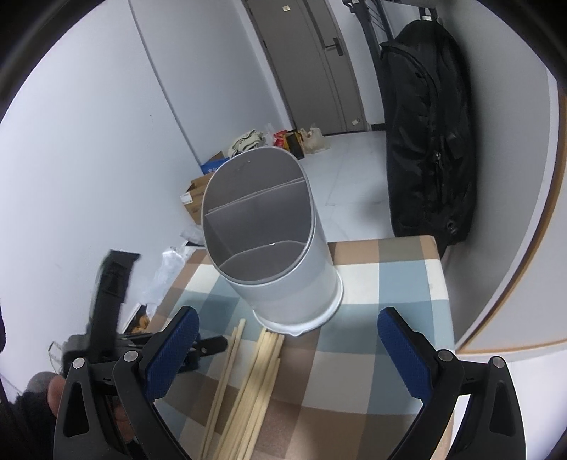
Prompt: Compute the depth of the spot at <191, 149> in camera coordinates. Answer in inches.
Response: 47.6 in.

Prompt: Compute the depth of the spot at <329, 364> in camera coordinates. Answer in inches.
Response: 7.8 in.

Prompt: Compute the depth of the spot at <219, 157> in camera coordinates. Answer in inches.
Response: 55.6 in.

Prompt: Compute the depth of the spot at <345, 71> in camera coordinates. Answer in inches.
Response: 64.2 in.

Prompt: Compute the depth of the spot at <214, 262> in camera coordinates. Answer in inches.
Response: 7.5 in.

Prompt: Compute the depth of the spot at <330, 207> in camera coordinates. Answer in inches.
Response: 45.4 in.

